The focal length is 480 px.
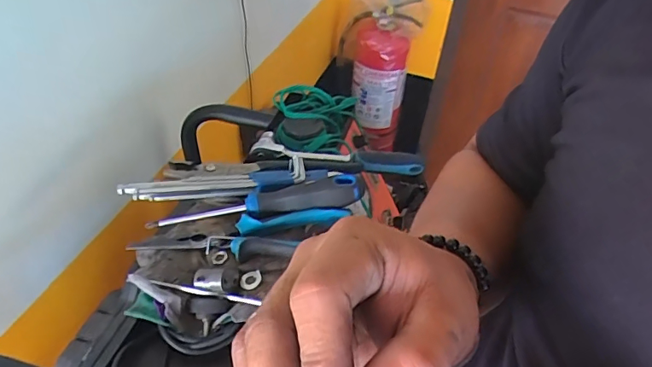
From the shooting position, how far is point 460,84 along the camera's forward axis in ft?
4.725

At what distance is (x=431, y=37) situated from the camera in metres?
1.278

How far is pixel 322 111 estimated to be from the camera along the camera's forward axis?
1.928 feet

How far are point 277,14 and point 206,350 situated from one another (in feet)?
2.664

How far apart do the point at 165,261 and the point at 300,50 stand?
2.787 ft

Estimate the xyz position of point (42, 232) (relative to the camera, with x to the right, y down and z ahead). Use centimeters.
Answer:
(-33.0, 5.7, 55.6)

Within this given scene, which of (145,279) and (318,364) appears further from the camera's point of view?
(145,279)

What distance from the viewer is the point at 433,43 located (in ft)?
4.244

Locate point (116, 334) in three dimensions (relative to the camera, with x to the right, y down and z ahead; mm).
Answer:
(-215, 155, 489)

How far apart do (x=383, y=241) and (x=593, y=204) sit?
0.100 metres

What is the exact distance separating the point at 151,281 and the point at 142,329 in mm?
40

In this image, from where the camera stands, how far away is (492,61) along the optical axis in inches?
55.68

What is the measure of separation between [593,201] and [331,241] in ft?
0.400

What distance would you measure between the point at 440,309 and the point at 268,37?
966mm

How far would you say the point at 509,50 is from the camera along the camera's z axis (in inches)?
53.10

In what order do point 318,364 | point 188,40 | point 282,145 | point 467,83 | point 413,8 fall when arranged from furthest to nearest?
point 467,83 > point 413,8 > point 188,40 > point 282,145 > point 318,364

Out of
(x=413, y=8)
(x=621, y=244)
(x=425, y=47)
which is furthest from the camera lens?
(x=425, y=47)

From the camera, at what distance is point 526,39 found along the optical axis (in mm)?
1339

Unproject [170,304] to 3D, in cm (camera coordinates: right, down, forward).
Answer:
(-12.5, 9.7, 38.2)

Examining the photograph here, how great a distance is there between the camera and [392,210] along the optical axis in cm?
66.8

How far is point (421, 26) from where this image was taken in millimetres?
1193

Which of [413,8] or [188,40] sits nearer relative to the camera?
[188,40]

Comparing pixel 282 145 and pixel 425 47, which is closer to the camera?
pixel 282 145
